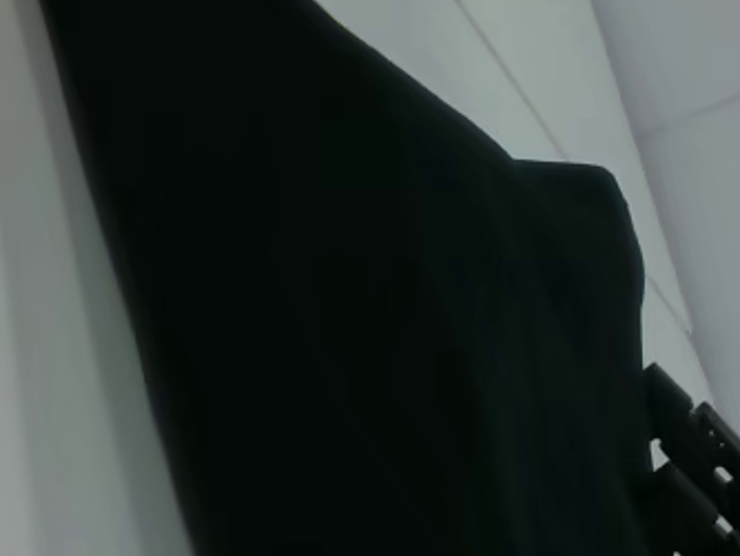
**In terms of distance to the camera, which is greater: the spot at pixel [60, 118] or the spot at pixel [508, 67]? Tell me briefly.**
The spot at pixel [508, 67].

**Guess how far the spot at pixel [670, 315] is from the lens. Answer in a sentence.**
I'd say 88.6 cm.

**From where this photo was taken, how far away is the spot at pixel [78, 140]? Tell me briefly.**
Around 22.6 cm.

**Now determine: the spot at pixel [147, 466] or the spot at pixel [667, 36], which is farther from the camera? Answer in a sentence.**
I think the spot at pixel [667, 36].

**I'd like the distance from the camera to the spot at pixel [721, 60]. Tell me briefly.**
Maybe 103.6 cm.

**How far apart, point to point, are the spot at pixel [721, 60] and the spot at pixel [508, 67]? Tell me briefly.**
Roughly 44.1 cm.

